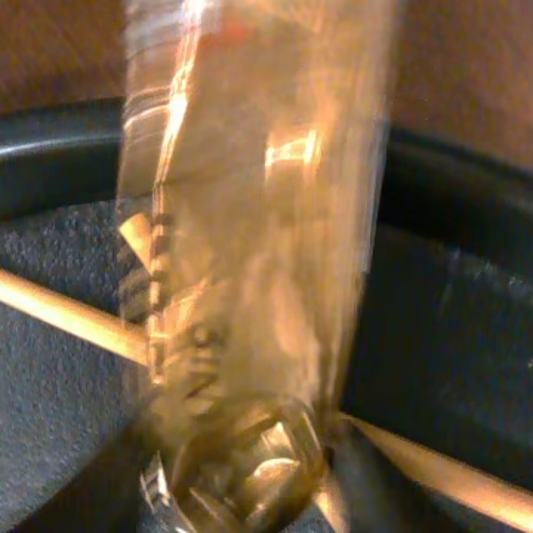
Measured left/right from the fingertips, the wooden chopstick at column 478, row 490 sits 2.1in to the right.
